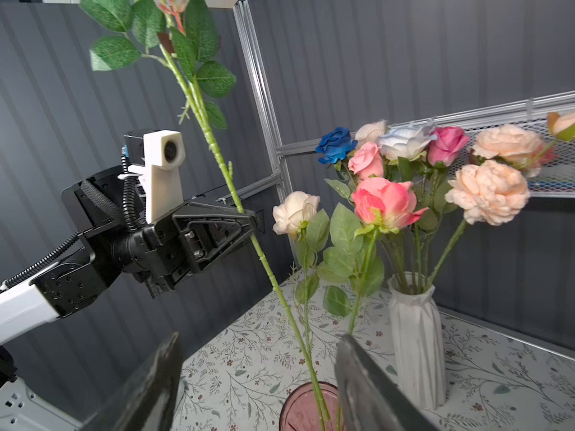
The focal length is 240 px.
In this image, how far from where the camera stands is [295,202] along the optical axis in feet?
1.278

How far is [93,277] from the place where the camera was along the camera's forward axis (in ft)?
0.840

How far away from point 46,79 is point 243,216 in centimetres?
64.6

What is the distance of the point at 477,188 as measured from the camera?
322 millimetres

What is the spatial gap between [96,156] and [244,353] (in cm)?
64.8

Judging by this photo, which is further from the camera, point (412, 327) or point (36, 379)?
point (36, 379)

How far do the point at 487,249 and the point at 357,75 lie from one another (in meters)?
0.491

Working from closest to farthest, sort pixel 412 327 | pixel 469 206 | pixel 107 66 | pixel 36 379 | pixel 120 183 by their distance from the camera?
pixel 107 66, pixel 120 183, pixel 469 206, pixel 412 327, pixel 36 379

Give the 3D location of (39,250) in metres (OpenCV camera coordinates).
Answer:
(-0.590, 0.078, 0.506)

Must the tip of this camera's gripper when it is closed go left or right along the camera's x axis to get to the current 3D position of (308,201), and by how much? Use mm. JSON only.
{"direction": "right", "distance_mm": 43}

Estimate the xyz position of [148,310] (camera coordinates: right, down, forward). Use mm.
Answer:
(-424, 270, 690)

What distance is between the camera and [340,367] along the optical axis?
3.86 inches

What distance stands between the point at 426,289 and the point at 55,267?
1.760 ft

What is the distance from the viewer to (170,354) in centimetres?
7.7

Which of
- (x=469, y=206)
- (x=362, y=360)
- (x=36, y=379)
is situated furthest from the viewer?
(x=36, y=379)

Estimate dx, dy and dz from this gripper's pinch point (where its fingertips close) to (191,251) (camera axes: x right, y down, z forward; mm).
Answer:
(-85, -15, 138)

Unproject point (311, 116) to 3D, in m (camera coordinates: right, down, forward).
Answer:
(0.071, -0.298, 0.784)

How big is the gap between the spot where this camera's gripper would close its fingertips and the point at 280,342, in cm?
68.4

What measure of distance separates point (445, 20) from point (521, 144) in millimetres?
322

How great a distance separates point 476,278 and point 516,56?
447 mm

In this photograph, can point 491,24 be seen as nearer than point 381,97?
Yes

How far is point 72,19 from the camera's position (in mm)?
503

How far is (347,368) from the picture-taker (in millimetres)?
91

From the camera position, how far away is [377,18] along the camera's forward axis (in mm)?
561

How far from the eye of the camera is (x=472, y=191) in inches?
12.88

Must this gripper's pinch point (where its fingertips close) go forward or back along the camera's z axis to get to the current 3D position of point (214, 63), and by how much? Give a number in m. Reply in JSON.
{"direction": "forward", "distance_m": 0.120}

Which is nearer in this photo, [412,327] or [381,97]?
[412,327]
